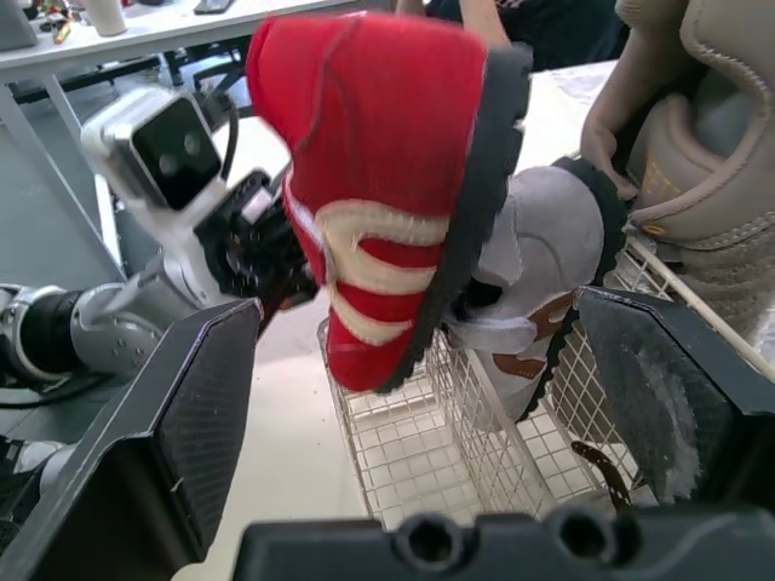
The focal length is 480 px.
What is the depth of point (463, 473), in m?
0.317
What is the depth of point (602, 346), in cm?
9.7
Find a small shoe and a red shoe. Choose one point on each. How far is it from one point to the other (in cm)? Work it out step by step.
Small shoe: at (558, 236), depth ≈ 16.8 cm
Red shoe: at (396, 114), depth ≈ 10.1 cm
Difference in the image plane ≈ 6.2 cm
Depth difference = 16.8 - 10.1 = 6.7 cm
Total distance = √(difference in the image plane² + depth difference²) = √(6.2² + 6.7²) = 9.1 cm
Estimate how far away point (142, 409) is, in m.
0.063
